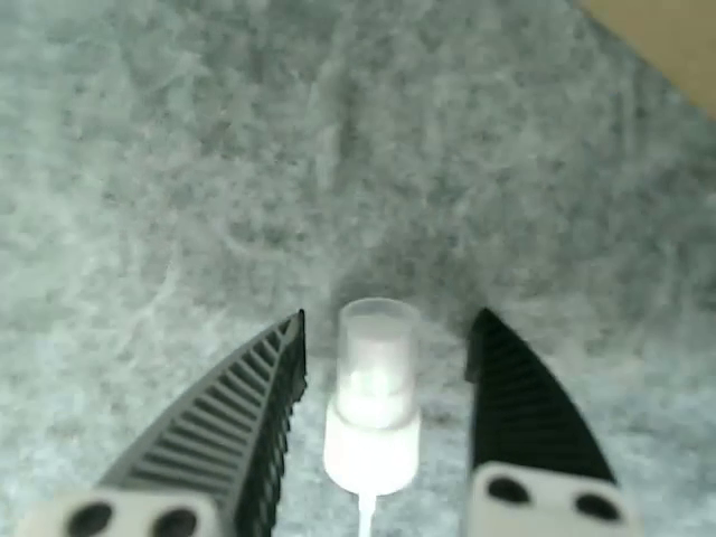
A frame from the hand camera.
Could you estimate how far the surface at (516,209) is from the camera? Answer in a sentence.

Along the camera's viewing axis, the surface at (516,209) is 105 millimeters out.

Could you estimate how far the surface at (327,187) is from the camera? Answer in a sentence.

Along the camera's viewing axis, the surface at (327,187) is 105 millimeters out.

Could you estimate how far the surface at (592,346) is from the camera? Answer in a sentence.

Along the camera's viewing axis, the surface at (592,346) is 116 millimeters out.

Could you estimate how far the surface at (54,431) is from the camera? Answer in a sentence.

Along the camera's viewing axis, the surface at (54,431) is 132 millimeters out.

Could you estimate how far the surface at (253,275) is from the camera? Answer in a sentence.

Along the camera's viewing axis, the surface at (253,275) is 113 millimeters out.

Could you estimate how far the surface at (658,105) is from the camera? Answer in a sentence.

Along the camera's viewing axis, the surface at (658,105) is 96 millimeters out.

i need the depth for the surface at (58,431)
Answer in a sentence.

The camera sees the surface at (58,431) at a depth of 132 millimeters.

What's the distance between the surface at (54,431) and the surface at (327,187)? Answer in a sentence.

The vector from the surface at (54,431) to the surface at (327,187) has a length of 98 millimeters.

